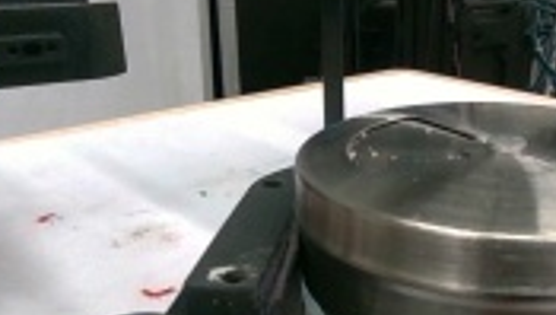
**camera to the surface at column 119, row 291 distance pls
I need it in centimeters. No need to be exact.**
27 cm

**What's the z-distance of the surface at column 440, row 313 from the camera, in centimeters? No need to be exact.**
7 cm

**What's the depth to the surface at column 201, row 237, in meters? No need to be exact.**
0.31 m

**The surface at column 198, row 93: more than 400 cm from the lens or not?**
No

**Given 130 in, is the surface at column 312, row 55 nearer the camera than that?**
Yes

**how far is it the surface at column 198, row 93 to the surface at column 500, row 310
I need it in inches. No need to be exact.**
77 in

